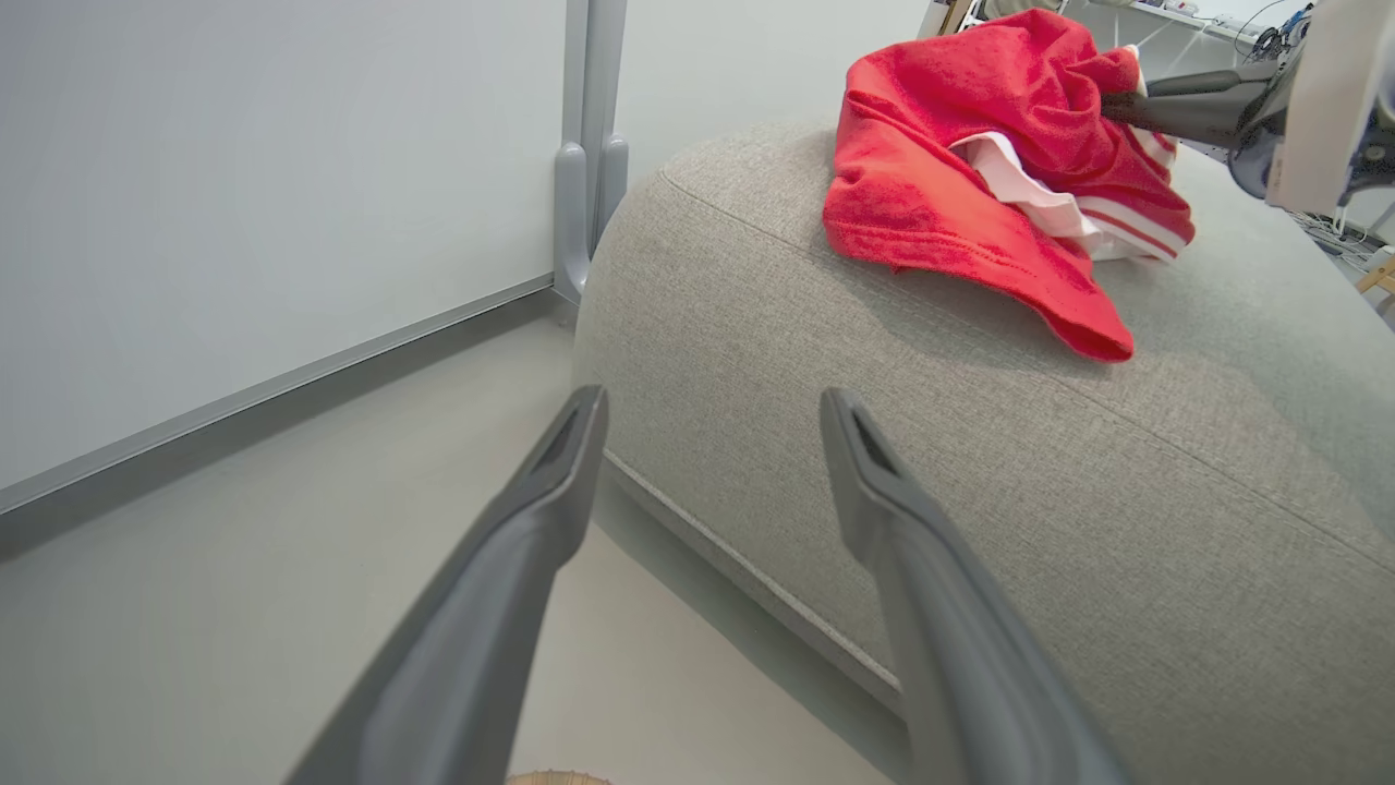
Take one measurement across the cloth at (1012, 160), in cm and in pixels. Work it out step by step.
Physical span ≈ 20.1 cm
Edge pixels: (845, 90), (1193, 236)
Apparent span = √((1193 - 845)² + (236 - 90)²) = 377 px
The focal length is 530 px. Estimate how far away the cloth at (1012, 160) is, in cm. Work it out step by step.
Depth = focal length × physical span / apparent span = 530 × 20.1 / 377 = 28.3 cm
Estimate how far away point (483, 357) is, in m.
0.63
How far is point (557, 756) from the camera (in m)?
0.36
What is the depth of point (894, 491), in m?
0.08
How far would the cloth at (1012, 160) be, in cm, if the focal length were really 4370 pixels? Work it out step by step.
Depth = focal length × physical span / apparent span = 4370 × 20.1 / 377 = 233.0 cm
